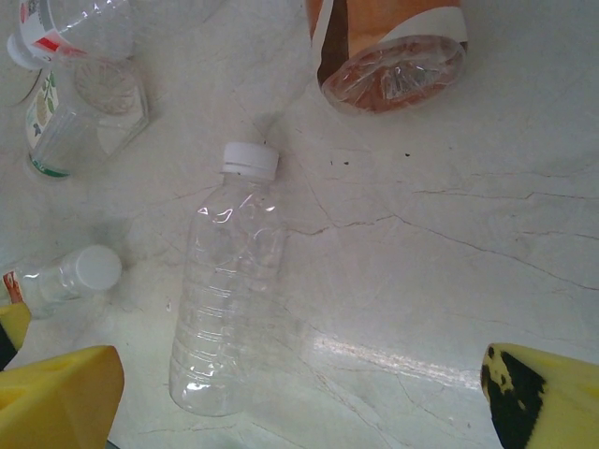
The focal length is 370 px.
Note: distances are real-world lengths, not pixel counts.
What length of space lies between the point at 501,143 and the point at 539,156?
16 mm

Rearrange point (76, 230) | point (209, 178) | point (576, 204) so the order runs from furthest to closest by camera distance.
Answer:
1. point (76, 230)
2. point (209, 178)
3. point (576, 204)

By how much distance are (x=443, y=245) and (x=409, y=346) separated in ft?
0.186

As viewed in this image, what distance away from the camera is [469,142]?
16.9cm

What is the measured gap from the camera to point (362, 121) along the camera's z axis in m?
0.197

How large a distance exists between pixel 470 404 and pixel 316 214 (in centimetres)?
12.5

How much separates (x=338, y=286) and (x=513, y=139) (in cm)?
11.5

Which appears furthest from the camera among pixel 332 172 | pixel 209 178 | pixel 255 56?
pixel 209 178

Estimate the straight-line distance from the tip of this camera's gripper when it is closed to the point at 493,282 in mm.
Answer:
118

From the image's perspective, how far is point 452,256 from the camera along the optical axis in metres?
0.177

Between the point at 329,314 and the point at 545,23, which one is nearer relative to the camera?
the point at 545,23

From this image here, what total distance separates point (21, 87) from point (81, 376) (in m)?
0.457

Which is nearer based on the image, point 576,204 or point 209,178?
point 576,204

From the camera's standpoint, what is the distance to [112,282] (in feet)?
1.028

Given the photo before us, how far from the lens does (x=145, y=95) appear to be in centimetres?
28.8

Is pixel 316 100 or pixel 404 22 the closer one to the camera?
pixel 404 22

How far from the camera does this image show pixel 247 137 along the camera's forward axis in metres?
0.241

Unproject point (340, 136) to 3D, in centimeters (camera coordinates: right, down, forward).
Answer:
(2.5, -5.0, 20.5)

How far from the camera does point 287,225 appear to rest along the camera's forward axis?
0.229 meters

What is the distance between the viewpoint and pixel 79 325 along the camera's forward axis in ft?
1.280

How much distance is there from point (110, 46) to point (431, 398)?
31.8 centimetres

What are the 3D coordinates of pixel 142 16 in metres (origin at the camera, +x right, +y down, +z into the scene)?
(-0.121, -0.167, 0.289)

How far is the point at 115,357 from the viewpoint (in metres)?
0.091

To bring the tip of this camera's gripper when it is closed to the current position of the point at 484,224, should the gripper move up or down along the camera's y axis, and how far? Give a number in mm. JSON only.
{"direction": "up", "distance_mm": 36}

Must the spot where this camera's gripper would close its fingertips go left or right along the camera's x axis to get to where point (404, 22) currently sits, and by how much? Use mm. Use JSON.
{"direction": "right", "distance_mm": 35}

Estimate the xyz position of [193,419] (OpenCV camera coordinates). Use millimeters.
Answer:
(-83, 158, 298)

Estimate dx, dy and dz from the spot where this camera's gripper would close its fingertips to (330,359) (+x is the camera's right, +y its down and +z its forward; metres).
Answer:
(0.020, 0.045, 0.128)
